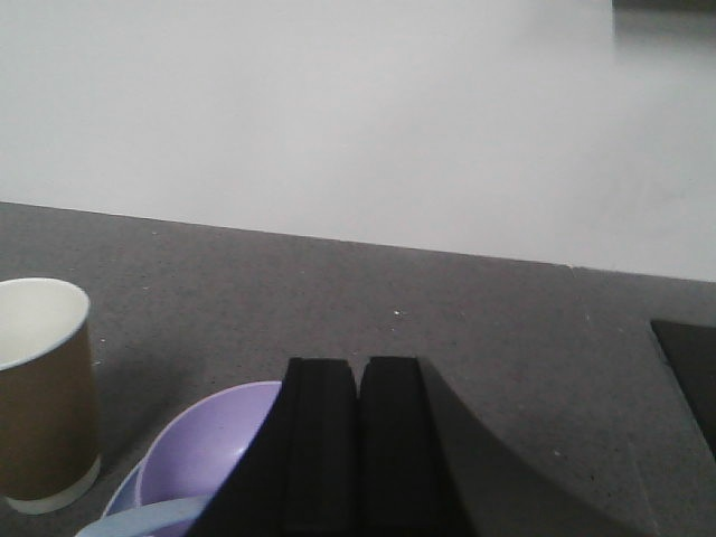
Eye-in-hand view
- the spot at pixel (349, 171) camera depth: 652mm
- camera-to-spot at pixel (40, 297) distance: 359mm
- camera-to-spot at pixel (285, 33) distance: 594mm
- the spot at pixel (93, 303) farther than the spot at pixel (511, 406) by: 108mm
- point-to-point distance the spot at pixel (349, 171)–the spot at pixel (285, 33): 165mm
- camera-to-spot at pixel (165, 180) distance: 700mm
